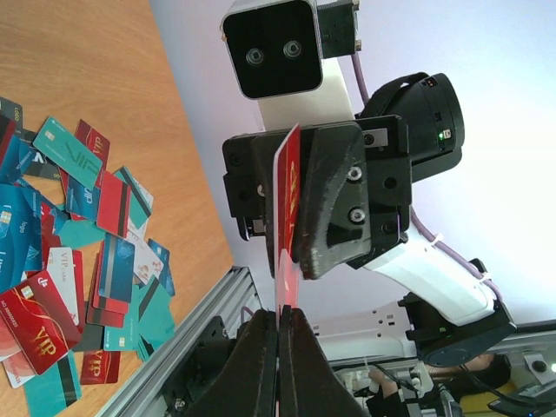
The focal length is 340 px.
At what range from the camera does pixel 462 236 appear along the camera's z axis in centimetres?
71.9

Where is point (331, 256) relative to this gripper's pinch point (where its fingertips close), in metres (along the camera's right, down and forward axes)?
(0.021, -0.014, 0.037)

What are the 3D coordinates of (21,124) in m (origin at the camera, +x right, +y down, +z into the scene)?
(-0.276, -0.088, 0.366)

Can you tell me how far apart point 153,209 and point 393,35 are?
555 millimetres

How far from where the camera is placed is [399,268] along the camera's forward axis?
335 millimetres

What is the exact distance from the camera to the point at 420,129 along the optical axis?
0.762 feet

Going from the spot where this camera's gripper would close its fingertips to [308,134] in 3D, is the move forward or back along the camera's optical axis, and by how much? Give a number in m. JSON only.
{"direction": "forward", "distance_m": 0.066}

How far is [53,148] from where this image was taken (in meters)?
0.394

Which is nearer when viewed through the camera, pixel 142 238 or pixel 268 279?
pixel 142 238

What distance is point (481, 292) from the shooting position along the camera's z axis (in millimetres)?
383

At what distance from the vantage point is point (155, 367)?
0.471 metres

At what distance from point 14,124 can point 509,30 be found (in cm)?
79.3

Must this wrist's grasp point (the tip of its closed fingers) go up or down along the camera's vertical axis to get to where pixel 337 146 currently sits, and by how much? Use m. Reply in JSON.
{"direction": "up", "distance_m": 0.060}

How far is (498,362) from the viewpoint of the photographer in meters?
0.729

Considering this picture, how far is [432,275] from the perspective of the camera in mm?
351

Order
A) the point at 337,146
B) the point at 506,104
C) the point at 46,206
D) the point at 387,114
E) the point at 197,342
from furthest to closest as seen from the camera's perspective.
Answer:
1. the point at 506,104
2. the point at 197,342
3. the point at 46,206
4. the point at 387,114
5. the point at 337,146

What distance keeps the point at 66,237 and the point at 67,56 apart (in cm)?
25.2

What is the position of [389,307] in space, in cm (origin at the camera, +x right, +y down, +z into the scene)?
(16.0, 14.3, 47.5)

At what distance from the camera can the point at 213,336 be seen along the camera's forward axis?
0.604 meters

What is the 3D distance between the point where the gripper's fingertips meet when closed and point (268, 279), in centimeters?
77.5

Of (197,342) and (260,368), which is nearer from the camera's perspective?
(260,368)

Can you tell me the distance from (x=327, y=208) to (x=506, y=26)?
72.1 cm

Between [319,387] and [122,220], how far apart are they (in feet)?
1.550

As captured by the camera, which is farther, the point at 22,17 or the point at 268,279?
the point at 268,279

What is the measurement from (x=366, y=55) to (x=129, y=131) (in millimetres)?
472

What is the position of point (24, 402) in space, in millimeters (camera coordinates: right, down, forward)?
(-226, 177, 304)

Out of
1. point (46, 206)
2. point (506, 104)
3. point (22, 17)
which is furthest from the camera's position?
point (506, 104)
